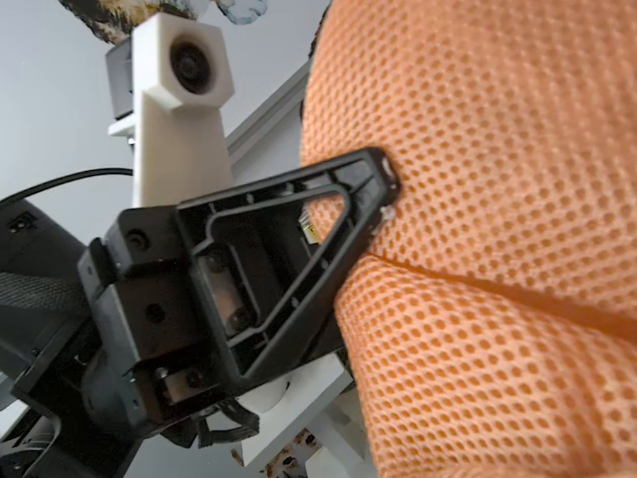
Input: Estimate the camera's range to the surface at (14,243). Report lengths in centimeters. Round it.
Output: Its depth is about 23 cm.
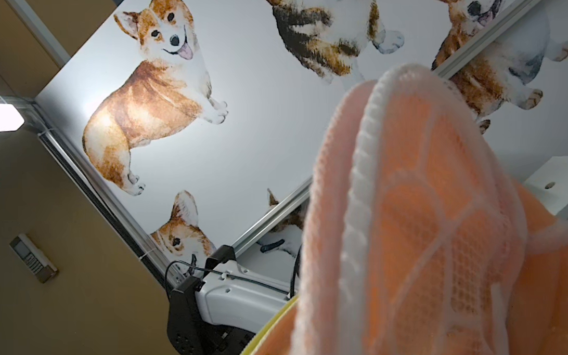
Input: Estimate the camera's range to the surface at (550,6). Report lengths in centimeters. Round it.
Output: Its depth is about 59 cm.
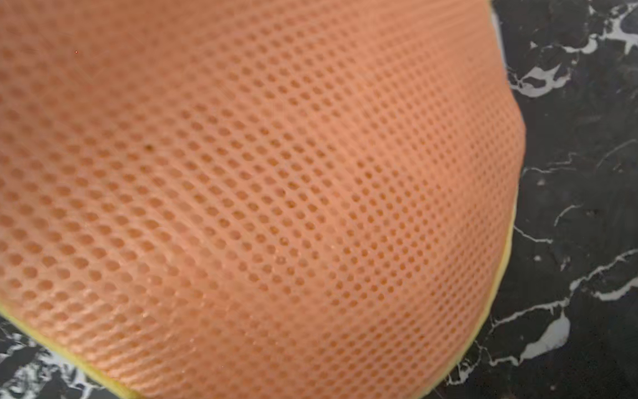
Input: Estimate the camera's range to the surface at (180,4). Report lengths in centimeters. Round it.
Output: Its depth is about 8 cm.
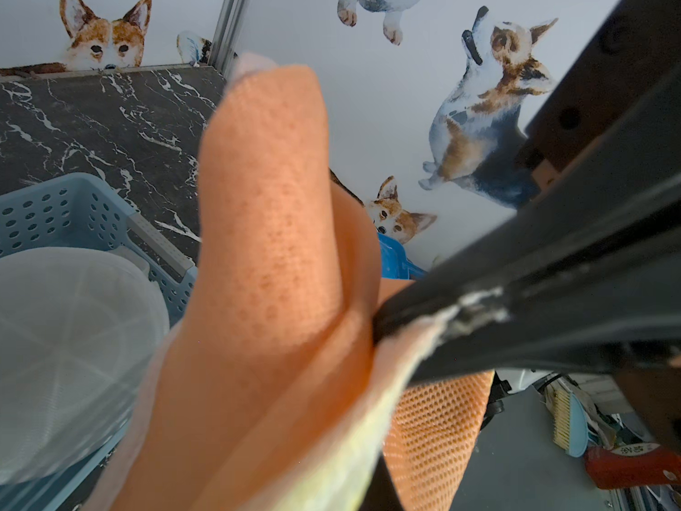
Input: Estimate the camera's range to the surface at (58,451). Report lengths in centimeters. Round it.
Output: Its depth is about 25 cm.
